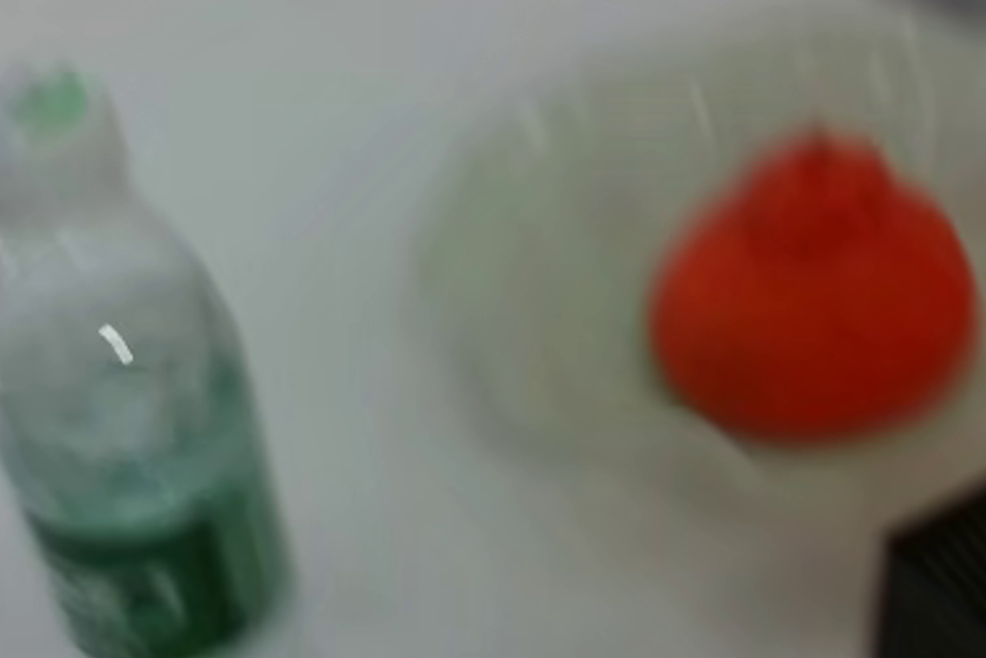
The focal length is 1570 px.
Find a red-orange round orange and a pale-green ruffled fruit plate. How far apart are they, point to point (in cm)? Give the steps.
Red-orange round orange: pixel (818, 292), depth: about 40.5 cm
Pale-green ruffled fruit plate: pixel (539, 261), depth: about 50.2 cm
Offset across the image: about 5.6 cm
Depth offset = 50.2 - 40.5 = 9.7 cm
Straight-line distance = sqrt(offset across the image^2 + depth offset^2) = sqrt(5.6^2 + 9.7^2) = 11.2 cm
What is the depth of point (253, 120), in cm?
63.7
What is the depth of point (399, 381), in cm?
48.8
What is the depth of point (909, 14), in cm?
61.6
